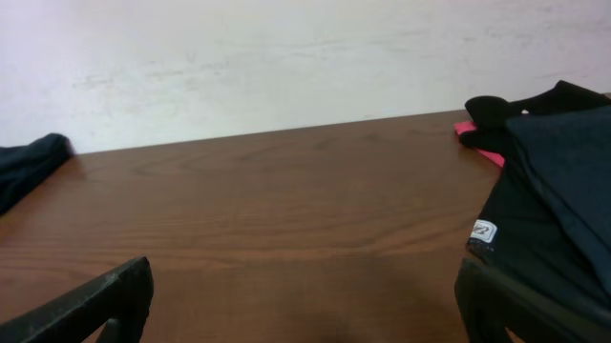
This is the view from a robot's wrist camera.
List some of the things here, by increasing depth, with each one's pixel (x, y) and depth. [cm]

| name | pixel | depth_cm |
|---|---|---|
| black cloth | [517, 232] | 30.3 |
| dark blue cloth | [565, 157] | 35.5 |
| pink cloth | [460, 128] | 50.3 |
| black cloth | [23, 168] | 54.5 |

